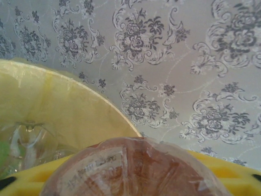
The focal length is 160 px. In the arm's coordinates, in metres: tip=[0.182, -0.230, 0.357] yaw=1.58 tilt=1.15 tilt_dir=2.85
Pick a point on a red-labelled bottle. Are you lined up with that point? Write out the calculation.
Red-labelled bottle: pixel (130, 167)
Where the gripper would land if it went straight down: (132, 158)
Gap right in the picture: about -0.015 m
Gap up in the picture: about -0.011 m
Picture right, in the arm's axes = (cos(yaw), sin(yaw)) = (cos(1.58), sin(1.58)) = (-0.009, 1.000)
Picture up, in the arm's axes = (-sin(yaw), cos(yaw)) = (-1.000, -0.009)
Move = gap right * picture right + gap up * picture up = -0.015 * (-0.009, 1.000) + (-0.011) * (-1.000, -0.009) = (0.011, -0.015) m
Target = tip + move = (0.182, -0.230) + (0.011, -0.015) = (0.193, -0.245) m
Length of the move = sqrt(0.011^2 + (-0.015)^2) = 0.019 m
Lined up (within 0.02 m)? 0.019 < 0.02, so yes
